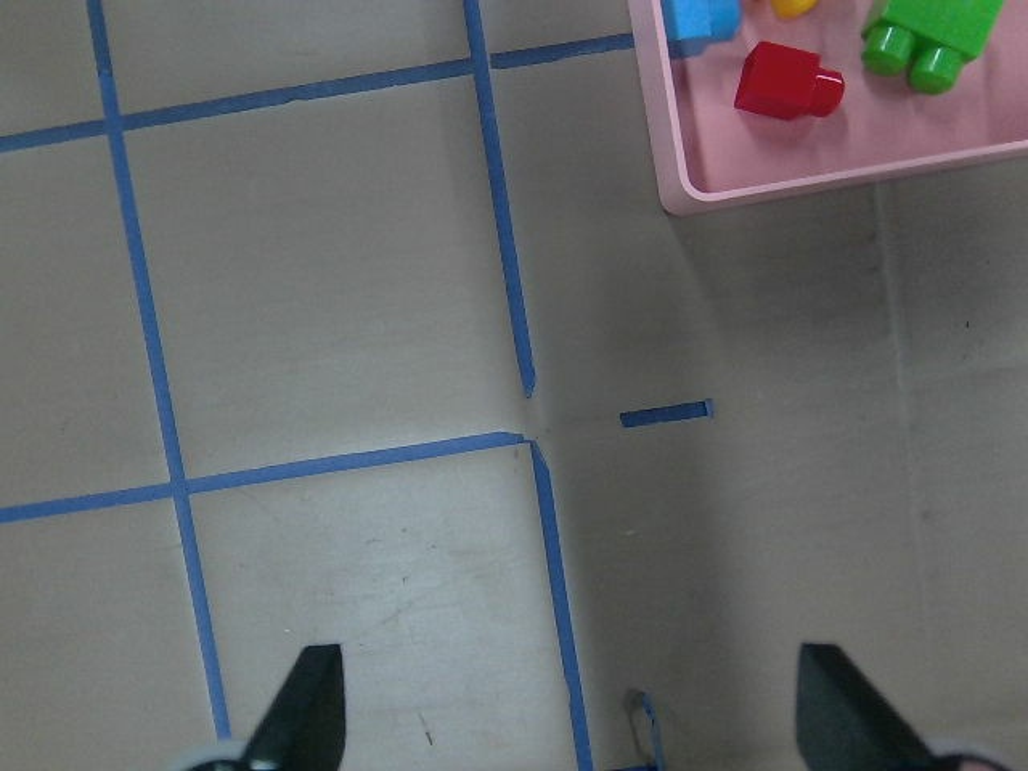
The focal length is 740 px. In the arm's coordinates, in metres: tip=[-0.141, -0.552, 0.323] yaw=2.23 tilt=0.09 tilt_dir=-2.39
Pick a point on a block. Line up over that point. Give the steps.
Block: pixel (787, 84)
Spot straight below the gripper: (546, 465)
Offset right in the image ≈ 0.145 m
Offset up in the image ≈ 0.228 m
Image right, in the arm's axes = (cos(yaw), sin(yaw)) = (cos(2.23), sin(2.23)) = (-0.612, 0.790)
Image up, in the arm's axes = (-sin(yaw), cos(yaw)) = (-0.790, -0.612)
Move = offset right × image right + offset up × image up = 0.145 × (-0.612, 0.790) + 0.228 × (-0.790, -0.612) = (-0.269, -0.025) m
New position = tip + move = (-0.141, -0.552) + (-0.269, -0.025) = (-0.410, -0.577) m
Length of the move = √((-0.269)² + (-0.025)²) = 0.270 m
Already lined up (within 0.02 m)? 0.270 ≥ 0.02, so no
